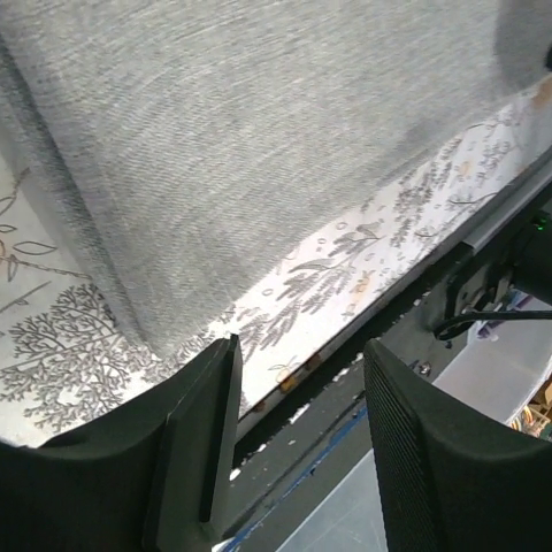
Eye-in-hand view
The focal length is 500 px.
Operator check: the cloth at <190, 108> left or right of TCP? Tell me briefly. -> Left, that's it.
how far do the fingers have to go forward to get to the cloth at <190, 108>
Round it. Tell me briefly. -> About 5 centimetres along the axis.
